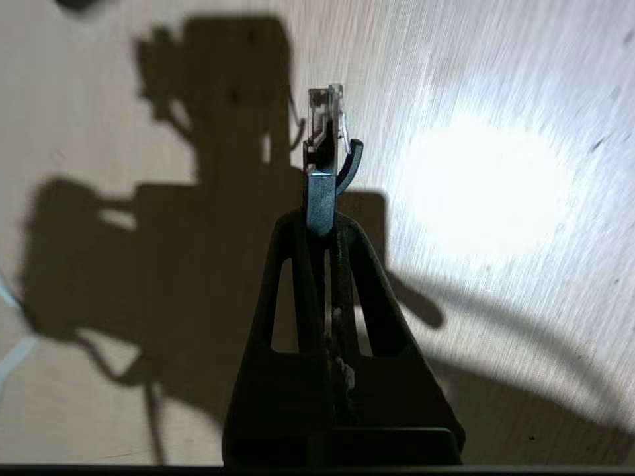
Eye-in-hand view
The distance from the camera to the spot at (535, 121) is 18.2 cm.
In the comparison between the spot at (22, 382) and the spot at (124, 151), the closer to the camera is the spot at (124, 151).
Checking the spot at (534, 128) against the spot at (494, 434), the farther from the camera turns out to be the spot at (494, 434).
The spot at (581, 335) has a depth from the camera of 21.1 cm.
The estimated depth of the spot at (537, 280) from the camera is 20.3 cm.
